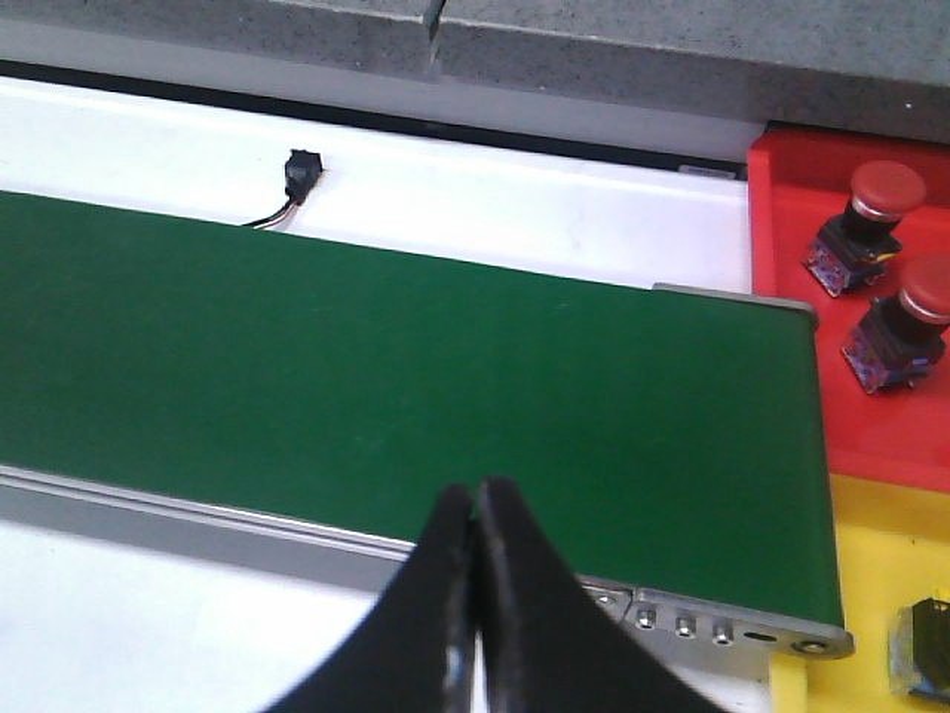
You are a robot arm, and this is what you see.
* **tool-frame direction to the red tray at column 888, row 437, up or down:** down
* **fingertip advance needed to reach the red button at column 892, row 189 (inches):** 11.6
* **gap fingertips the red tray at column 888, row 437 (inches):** 13.6
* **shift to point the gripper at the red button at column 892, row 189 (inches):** right by 8.8 and up by 0.3
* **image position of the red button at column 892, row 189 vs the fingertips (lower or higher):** higher
